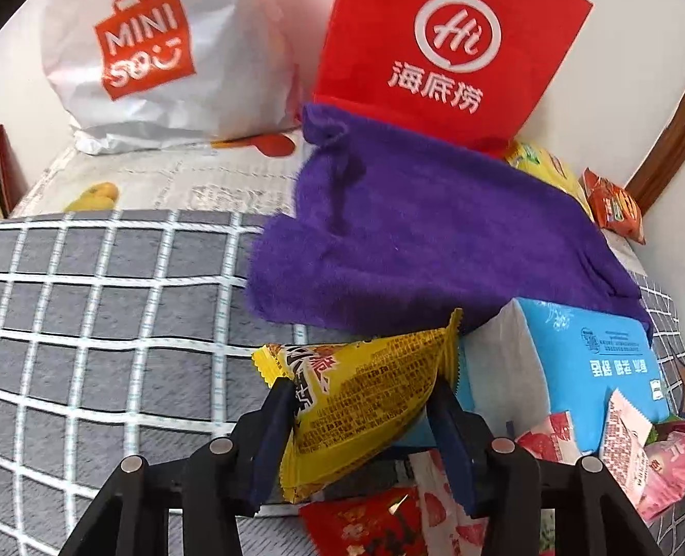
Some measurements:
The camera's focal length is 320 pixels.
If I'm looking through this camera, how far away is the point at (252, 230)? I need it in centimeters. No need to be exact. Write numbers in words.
Nineteen centimetres
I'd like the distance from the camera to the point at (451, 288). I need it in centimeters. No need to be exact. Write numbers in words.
Sixteen centimetres
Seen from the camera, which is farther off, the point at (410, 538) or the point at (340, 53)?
The point at (340, 53)
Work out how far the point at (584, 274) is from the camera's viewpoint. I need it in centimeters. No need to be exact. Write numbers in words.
Twenty-seven centimetres
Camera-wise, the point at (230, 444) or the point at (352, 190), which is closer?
The point at (230, 444)
